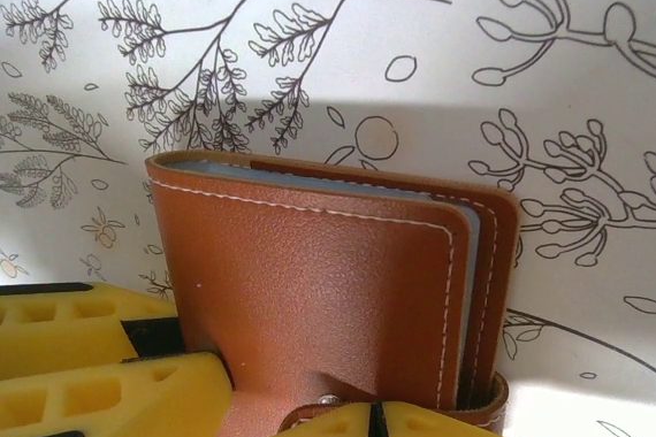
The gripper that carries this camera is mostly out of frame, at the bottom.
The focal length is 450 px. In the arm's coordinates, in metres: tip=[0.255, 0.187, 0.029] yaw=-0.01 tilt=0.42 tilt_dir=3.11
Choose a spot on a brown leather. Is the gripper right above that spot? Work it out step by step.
Brown leather: pixel (323, 292)
Going straight down, the gripper lands at: (409, 365)
Offset right in the picture ≈ -0.011 m
Offset up in the picture ≈ 0.028 m
Picture right, in the arm's axes = (cos(yaw), sin(yaw)) = (cos(-0.01), sin(-0.01)) = (1.000, -0.010)
Picture up, in the arm's axes = (-sin(yaw), cos(yaw)) = (0.010, 1.000)
Move = offset right × picture right + offset up × picture up = -0.011 × (1.000, -0.010) + 0.028 × (0.010, 1.000) = (-0.011, 0.028) m
New position = tip + move = (0.255, 0.187) + (-0.011, 0.028) = (0.244, 0.215) m
Distance to move = √((-0.011)² + 0.028²) = 0.030 m
Lined up (within 0.02 m)? 0.030 ≥ 0.02, so no
